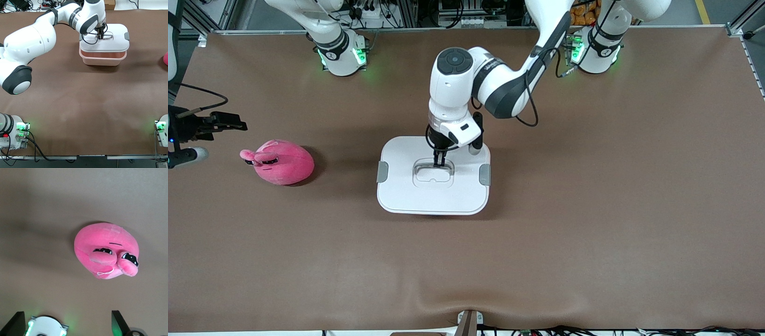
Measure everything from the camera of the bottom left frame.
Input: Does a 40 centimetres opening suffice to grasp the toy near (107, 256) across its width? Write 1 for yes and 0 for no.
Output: 1
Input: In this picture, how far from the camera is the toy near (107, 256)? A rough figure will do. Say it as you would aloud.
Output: Thirty-one centimetres.
